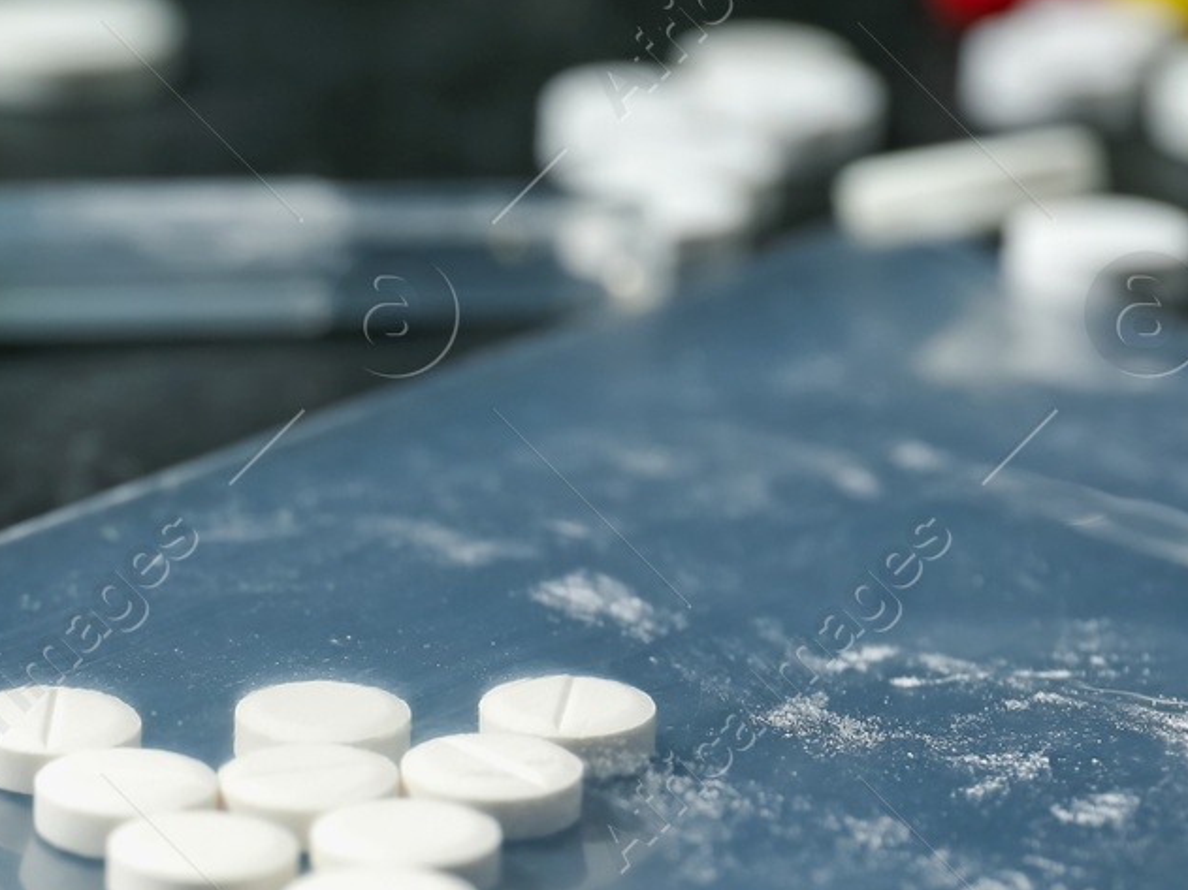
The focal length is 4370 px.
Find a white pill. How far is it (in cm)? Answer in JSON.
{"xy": [966, 183], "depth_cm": 20.7}
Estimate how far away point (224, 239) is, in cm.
19.9
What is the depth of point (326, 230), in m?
0.200
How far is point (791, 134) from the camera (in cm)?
21.6
